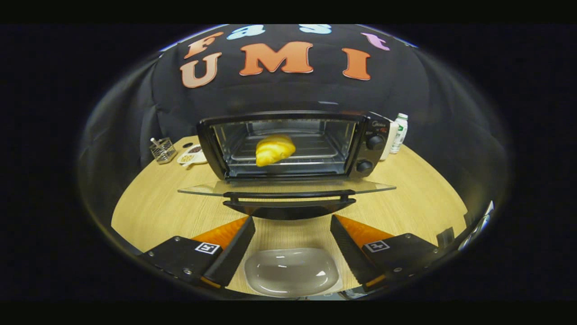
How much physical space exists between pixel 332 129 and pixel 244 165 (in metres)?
0.256

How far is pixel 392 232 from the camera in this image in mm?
198

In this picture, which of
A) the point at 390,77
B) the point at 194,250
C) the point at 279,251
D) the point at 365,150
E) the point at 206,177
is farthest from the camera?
the point at 390,77

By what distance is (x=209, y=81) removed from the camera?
28.37 inches

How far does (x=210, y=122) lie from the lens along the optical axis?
9.06 inches

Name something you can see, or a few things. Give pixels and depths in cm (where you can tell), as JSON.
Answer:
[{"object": "glass oven door", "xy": [288, 186]}, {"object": "croissant", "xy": [275, 150], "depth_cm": 27.8}, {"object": "pale wood-grain table", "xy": [148, 207]}]

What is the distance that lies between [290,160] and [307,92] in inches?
27.17

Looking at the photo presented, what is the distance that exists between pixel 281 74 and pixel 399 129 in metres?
0.724

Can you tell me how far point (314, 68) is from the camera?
2.194 feet

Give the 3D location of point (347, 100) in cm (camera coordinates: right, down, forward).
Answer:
(34.1, -48.0, 78.0)

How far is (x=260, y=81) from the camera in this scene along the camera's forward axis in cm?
73.8

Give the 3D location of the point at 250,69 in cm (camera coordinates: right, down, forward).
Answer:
(-25.7, -69.5, 68.3)

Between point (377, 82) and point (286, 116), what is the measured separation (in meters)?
0.880

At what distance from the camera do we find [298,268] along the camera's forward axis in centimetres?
16.2

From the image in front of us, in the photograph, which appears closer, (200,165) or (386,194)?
(386,194)

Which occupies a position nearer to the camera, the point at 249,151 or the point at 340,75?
the point at 249,151

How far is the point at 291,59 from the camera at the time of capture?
25.07 inches

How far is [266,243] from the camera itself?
0.204m
